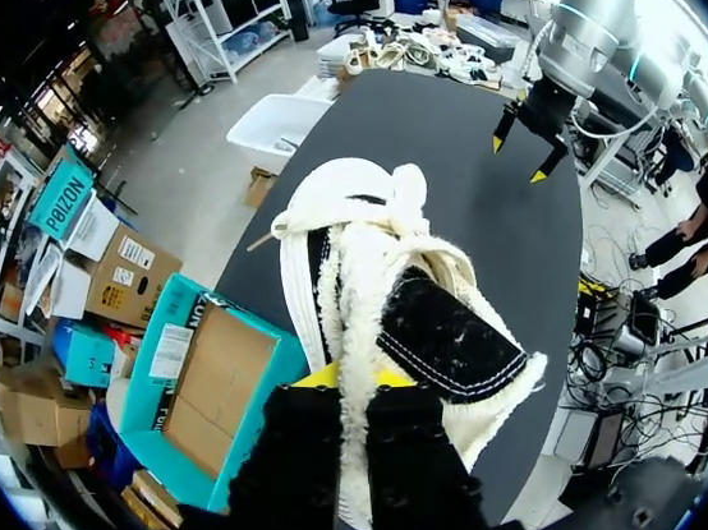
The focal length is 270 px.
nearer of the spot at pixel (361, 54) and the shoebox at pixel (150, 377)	The shoebox at pixel (150, 377).
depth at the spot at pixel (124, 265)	102.2 centimetres.
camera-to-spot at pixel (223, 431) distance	39.2 centimetres.
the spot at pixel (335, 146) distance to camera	59.7 centimetres.
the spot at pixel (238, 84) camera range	222.4 centimetres.
